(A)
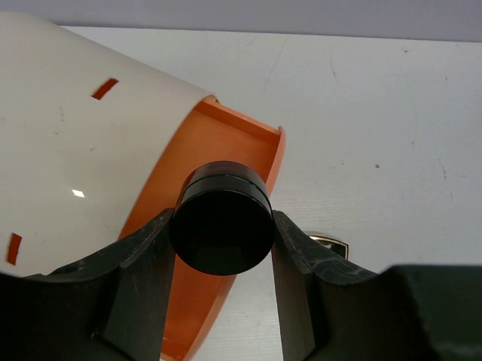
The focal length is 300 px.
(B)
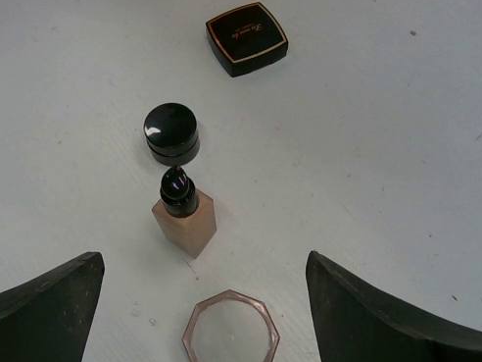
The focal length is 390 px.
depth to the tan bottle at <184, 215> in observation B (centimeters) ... 25.1
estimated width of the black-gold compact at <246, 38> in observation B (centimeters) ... 7.0
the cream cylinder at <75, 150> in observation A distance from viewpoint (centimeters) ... 17.8
